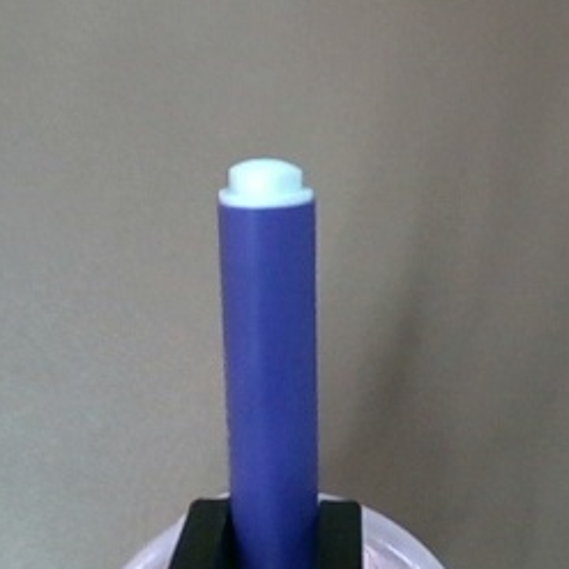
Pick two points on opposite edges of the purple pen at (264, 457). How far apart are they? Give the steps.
Actual span ≈ 1.4 cm
Edge pixels: (231, 458), (317, 457)
Span in the image = √((317 - 231)² + (458 - 457)²) = 86 px
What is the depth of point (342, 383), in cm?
29.6
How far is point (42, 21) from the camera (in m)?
0.310
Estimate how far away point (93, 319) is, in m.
0.290
